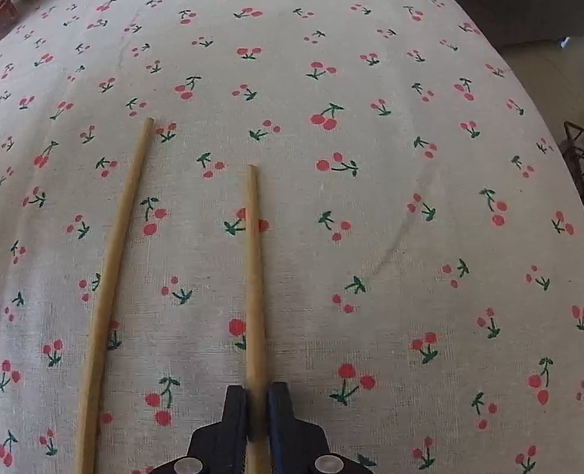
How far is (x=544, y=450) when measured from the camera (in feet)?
0.34

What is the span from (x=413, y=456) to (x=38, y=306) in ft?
0.55

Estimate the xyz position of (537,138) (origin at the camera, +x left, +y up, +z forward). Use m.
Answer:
(-0.136, 0.061, 0.165)

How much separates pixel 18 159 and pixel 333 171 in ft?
0.57

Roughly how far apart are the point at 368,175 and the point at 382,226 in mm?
25

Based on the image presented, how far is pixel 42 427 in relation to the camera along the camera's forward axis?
0.361 ft

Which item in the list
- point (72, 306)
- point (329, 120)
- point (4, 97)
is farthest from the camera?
point (4, 97)

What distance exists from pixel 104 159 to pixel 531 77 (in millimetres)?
832

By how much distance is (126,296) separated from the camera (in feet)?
0.44

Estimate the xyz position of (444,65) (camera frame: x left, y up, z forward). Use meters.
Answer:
(-0.090, 0.104, 0.186)

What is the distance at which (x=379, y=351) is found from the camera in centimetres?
12.4

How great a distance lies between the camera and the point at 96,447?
4.28 inches

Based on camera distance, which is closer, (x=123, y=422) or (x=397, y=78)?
(x=123, y=422)

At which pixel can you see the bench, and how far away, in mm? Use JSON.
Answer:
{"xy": [404, 154], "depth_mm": 158}

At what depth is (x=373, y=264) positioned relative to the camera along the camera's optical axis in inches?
5.42

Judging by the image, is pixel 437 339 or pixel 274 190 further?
pixel 274 190

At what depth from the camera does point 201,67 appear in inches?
7.22

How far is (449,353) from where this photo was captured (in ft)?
0.40
